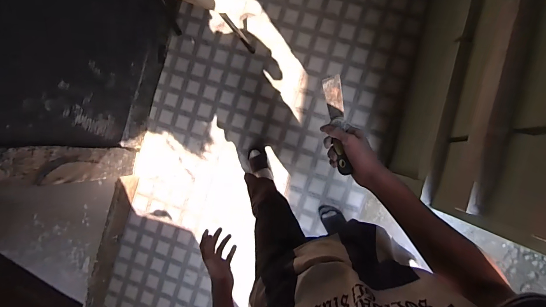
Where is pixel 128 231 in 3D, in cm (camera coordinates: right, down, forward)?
(-77.2, 41.8, 159.8)

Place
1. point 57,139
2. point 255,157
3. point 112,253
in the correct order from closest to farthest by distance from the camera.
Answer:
point 57,139 → point 255,157 → point 112,253

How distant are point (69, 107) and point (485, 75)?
133.0 cm

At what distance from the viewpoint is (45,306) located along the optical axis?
142.5cm

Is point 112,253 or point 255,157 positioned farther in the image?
point 112,253

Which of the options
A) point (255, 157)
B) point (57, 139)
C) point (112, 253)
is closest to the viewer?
point (57, 139)

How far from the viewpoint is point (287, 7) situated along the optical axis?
5.012ft

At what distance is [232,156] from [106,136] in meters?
0.588

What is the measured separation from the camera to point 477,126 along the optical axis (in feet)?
2.340

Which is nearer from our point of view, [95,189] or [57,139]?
[57,139]

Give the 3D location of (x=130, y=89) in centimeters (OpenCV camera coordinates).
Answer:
(-67.8, -30.2, 141.5)

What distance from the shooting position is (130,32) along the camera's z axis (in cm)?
130.3

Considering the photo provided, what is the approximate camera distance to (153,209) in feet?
5.210

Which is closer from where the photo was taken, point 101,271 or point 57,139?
point 57,139

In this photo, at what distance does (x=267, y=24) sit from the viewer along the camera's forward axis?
1.542 m

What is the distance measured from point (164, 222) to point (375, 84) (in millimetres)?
1296

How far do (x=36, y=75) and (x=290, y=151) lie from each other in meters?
1.053

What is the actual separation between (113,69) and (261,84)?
0.686 m

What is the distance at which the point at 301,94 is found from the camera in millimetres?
1530

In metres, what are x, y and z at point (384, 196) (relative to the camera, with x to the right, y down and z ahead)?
(0.185, 0.071, 0.498)

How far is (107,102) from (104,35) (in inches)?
10.91

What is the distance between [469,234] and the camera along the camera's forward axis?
1469 mm

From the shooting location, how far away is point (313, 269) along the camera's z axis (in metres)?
0.514
